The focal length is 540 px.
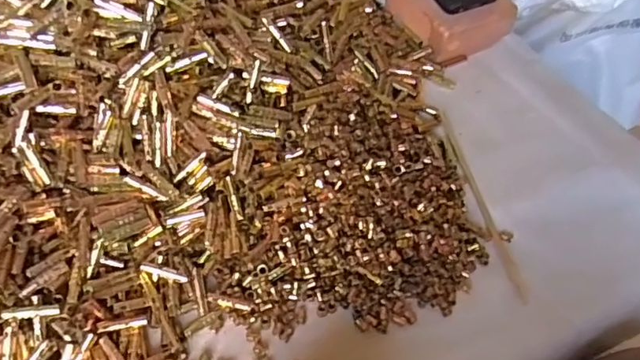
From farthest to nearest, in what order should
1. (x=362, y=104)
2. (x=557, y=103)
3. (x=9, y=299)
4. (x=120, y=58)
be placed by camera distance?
(x=557, y=103)
(x=362, y=104)
(x=120, y=58)
(x=9, y=299)

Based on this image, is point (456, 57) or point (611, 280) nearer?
point (611, 280)

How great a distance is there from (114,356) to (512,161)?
1.340 feet

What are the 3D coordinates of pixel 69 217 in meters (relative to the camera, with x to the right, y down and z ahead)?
(-0.210, 0.032, 0.455)

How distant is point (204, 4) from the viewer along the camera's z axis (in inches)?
18.71

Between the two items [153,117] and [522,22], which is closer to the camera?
[153,117]

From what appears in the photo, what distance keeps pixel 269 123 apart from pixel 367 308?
186mm

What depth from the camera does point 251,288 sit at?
47.0cm

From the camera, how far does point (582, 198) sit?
0.532m

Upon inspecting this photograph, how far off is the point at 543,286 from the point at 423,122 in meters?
0.208

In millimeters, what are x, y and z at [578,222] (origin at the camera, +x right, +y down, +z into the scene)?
(246, 40, 518)

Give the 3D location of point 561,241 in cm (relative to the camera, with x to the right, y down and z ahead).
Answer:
(22.7, 5.8, 51.2)

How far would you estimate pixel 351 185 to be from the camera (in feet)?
1.558

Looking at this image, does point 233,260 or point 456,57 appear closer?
point 233,260

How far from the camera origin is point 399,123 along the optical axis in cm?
55.7

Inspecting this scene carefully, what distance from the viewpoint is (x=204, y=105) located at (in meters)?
0.475

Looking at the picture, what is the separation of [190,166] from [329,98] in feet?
0.485

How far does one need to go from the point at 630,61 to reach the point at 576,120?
0.960 feet

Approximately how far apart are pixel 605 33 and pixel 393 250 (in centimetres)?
51.9

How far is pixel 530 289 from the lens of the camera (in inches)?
19.02

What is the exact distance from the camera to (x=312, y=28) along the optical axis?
52.6cm

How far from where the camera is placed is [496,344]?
458mm

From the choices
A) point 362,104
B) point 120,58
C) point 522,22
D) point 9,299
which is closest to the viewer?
point 9,299
